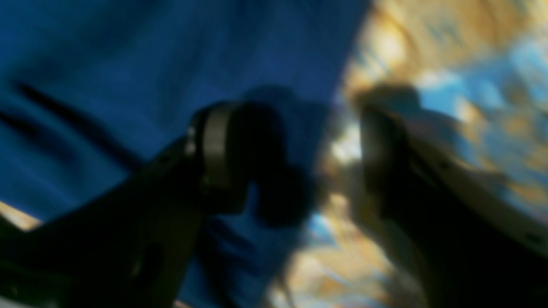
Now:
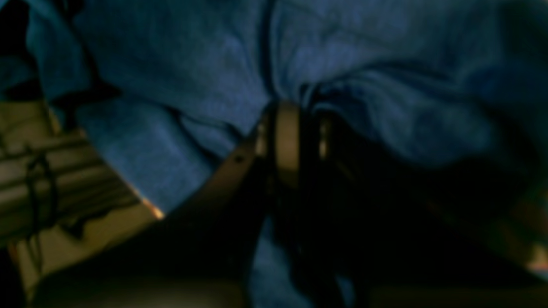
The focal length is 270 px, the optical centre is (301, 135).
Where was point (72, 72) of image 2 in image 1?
out of view
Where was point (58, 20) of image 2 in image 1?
out of view
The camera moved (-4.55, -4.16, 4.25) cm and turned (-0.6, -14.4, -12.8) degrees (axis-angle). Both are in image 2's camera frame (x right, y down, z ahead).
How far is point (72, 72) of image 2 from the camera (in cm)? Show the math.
Same point in image 1: out of view, so can't triangulate
Estimated depth ≈ 14.4 cm
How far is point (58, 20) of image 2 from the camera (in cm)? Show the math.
Same point in image 1: out of view, so can't triangulate
Estimated depth ≈ 14.2 cm
